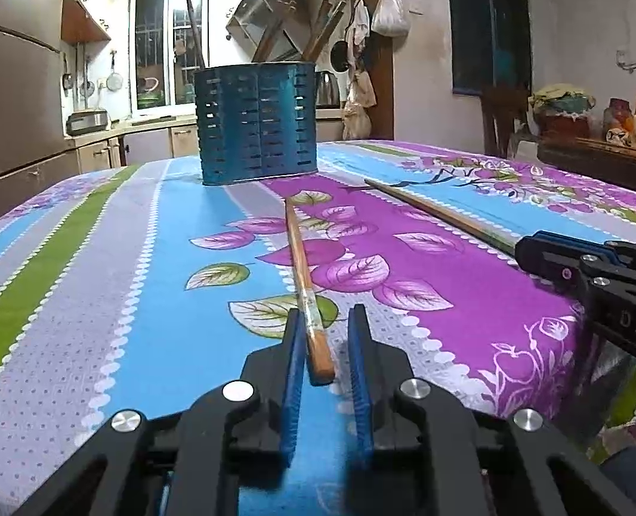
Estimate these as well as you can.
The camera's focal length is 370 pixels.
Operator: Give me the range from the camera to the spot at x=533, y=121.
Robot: 5.7 ft
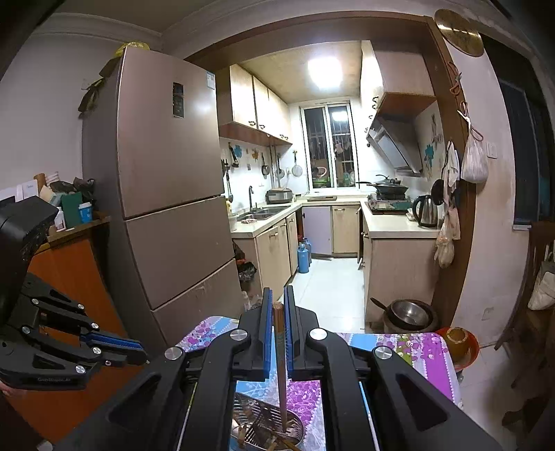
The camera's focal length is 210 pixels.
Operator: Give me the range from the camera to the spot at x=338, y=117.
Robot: 9.0 ft
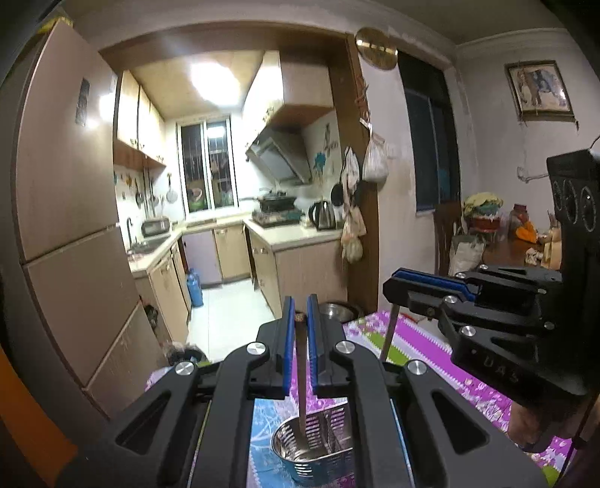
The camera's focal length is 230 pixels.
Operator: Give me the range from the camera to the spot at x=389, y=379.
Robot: 0.2 ft
